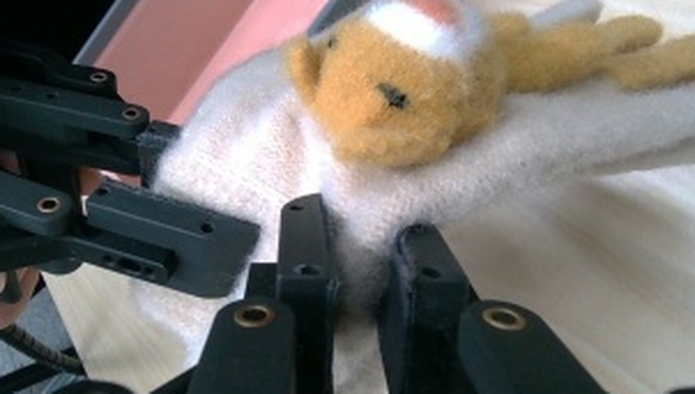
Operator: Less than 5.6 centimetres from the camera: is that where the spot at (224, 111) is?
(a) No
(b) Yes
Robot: (a)
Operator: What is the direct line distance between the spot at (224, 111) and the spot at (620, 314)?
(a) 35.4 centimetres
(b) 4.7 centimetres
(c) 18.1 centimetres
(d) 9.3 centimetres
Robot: (c)
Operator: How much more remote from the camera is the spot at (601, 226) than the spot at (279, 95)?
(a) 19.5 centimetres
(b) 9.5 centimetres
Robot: (b)
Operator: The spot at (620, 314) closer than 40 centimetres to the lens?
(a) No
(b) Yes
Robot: (b)
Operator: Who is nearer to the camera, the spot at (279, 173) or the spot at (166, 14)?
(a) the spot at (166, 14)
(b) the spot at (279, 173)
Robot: (b)
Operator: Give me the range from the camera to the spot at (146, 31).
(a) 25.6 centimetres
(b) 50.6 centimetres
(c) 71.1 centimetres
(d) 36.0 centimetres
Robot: (d)
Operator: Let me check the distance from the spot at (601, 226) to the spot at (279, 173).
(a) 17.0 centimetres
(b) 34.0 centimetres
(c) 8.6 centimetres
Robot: (a)
